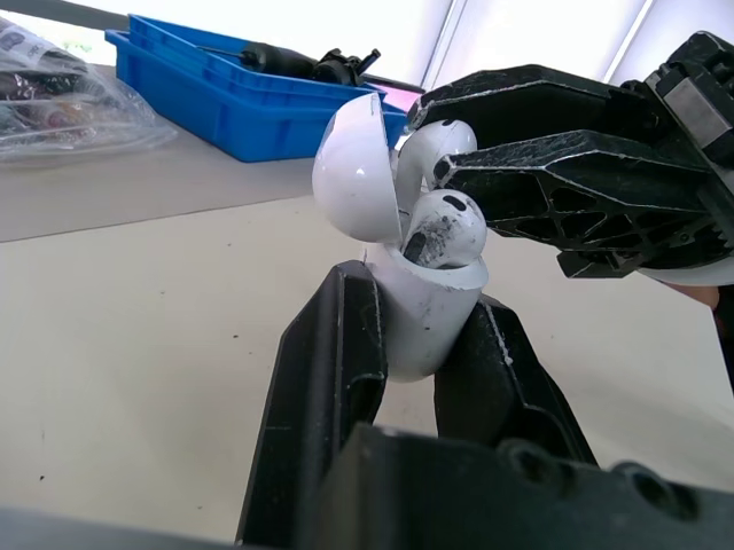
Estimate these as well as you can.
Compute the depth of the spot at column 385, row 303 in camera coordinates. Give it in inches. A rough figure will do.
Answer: Roughly 3 inches from the viewpoint.
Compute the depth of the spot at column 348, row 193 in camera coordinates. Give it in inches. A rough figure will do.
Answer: Roughly 3 inches from the viewpoint.
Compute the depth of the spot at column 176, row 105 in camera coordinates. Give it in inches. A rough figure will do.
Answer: Roughly 18 inches from the viewpoint.
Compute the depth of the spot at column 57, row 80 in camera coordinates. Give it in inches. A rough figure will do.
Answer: Roughly 13 inches from the viewpoint.
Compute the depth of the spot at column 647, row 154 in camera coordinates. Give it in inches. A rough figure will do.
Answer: Roughly 4 inches from the viewpoint.
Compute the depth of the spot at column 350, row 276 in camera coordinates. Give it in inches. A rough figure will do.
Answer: Roughly 3 inches from the viewpoint.
